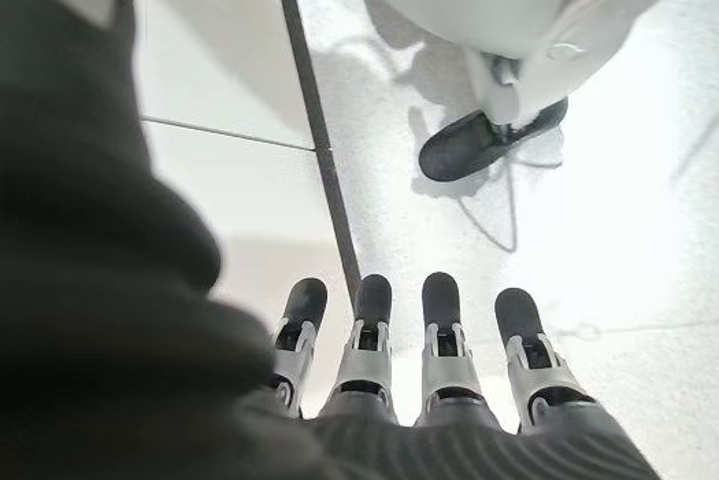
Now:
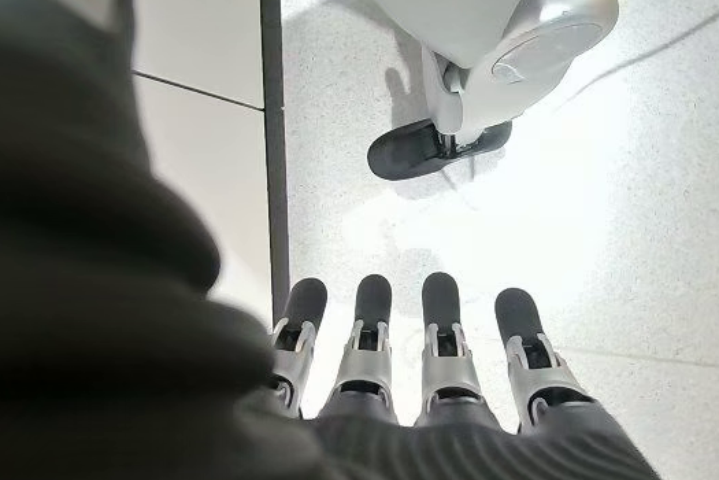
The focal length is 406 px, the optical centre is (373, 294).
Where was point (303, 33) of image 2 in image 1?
[335, 74]
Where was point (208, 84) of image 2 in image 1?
[260, 131]
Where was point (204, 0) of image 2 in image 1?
[244, 58]
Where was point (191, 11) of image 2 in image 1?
[234, 68]
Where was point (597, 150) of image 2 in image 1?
[673, 91]
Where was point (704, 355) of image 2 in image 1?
out of view
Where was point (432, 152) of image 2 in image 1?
[487, 141]
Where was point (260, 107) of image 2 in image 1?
[311, 148]
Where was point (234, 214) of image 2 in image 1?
[304, 250]
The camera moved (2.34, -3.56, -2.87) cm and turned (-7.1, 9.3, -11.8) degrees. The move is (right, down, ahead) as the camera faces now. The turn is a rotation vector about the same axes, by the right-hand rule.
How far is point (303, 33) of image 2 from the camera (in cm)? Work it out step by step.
In image 1: (335, 74)
Lens distortion: small
Without the rotation = (335, 74) rotated by (7.1, -9.3, 11.8) degrees = (318, -12)
Disparity in y = -12 - 33 = -45 px
Pixels from centre = -12 - 294 = -306 px
Depth = (focal length × move down - pixels from centre × move ahead) / disparity = (406 × (-3.56) - (-306) × (-2.87)) / (-45) = (-1445.36 - 878.22) / (-45) = -2323.58 / (-45) = 51.6 cm
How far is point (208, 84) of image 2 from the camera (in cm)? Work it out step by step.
In image 1: (260, 131)
Lens distortion: small
Without the rotation = (260, 131) rotated by (7.1, -9.3, 11.8) degrees = (222, 28)
Disparity in y = 28 - 84 = -56 px
Pixels from centre = 28 - 294 = -266 px
Depth = (focal length × move down - pixels from centre × move ahead) / disparity = (406 × (-3.56) - (-266) × (-2.87)) / (-56) = (-1445.36 - 763.42) / (-56) = -2208.78 / (-56) = 39.4 cm
